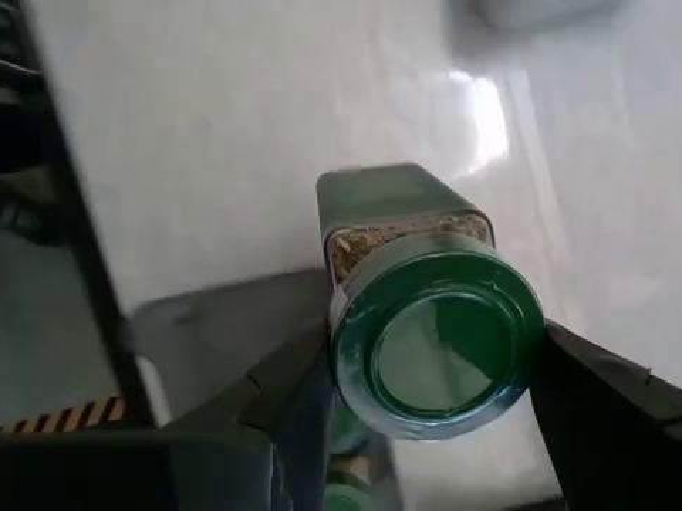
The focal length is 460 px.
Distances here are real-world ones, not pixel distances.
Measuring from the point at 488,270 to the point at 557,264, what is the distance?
0.277m

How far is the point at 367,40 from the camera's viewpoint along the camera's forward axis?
0.327m

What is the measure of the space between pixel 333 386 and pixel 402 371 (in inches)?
0.58

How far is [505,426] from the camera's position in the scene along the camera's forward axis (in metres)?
0.348

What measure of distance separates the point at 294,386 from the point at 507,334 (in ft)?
0.150

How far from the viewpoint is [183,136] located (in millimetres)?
344

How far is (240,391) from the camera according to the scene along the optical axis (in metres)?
0.072

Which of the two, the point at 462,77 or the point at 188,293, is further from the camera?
the point at 188,293

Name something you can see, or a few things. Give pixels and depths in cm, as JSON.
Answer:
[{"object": "green round-capped spice jar", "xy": [412, 270], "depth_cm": 9.0}]

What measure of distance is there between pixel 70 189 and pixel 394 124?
0.785 feet

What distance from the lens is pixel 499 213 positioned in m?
0.332

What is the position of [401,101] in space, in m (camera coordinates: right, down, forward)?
(0.044, -0.110, 0.329)

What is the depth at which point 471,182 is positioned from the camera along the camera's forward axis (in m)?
0.331

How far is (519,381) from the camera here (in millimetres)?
95

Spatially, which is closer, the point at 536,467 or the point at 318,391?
the point at 318,391

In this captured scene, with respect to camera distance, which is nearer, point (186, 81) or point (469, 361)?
point (469, 361)

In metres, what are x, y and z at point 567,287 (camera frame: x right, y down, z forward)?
(0.171, 0.024, 0.333)

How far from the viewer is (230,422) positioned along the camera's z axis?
0.204 feet
